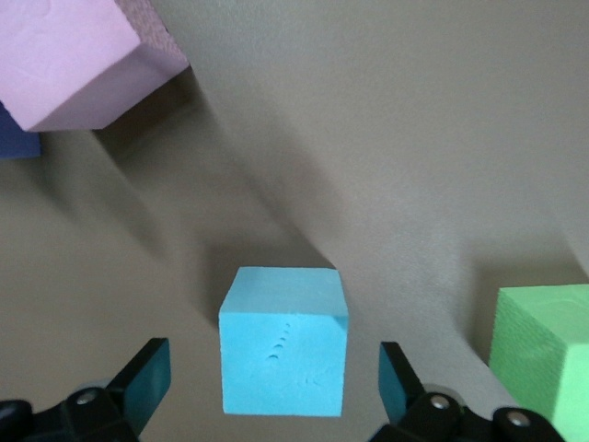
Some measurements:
Taking x as the pixel column, increasing rightward, which object would argmax over x return: the light blue matte foam cube at 282,317 or the pink block at 80,60? Answer: The light blue matte foam cube.
With a dark bar growing down from the image's top, would the light blue matte foam cube at 282,317 stay uncovered longer than the pink block at 80,60? Answer: Yes.
Were the wrist camera rolled upside down about its lens axis, would the pink block at 80,60 show up to the right or left of the green cube at 540,333? Answer: Right.
Counting objects from the left edge of the photo, would the green cube at 540,333 be counted before the light blue matte foam cube at 282,317? Answer: No.
